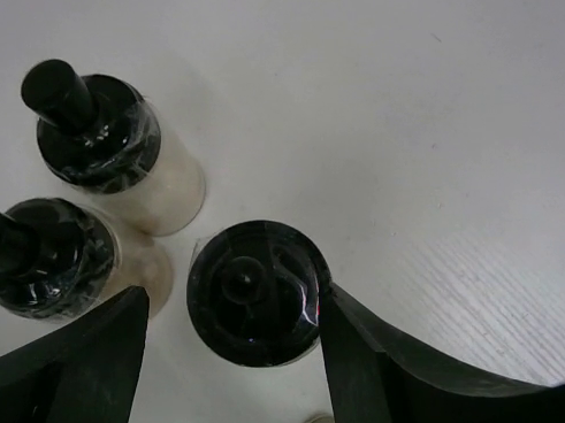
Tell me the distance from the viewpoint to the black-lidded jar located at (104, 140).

About 20.5 cm

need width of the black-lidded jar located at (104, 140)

About 5.2 cm

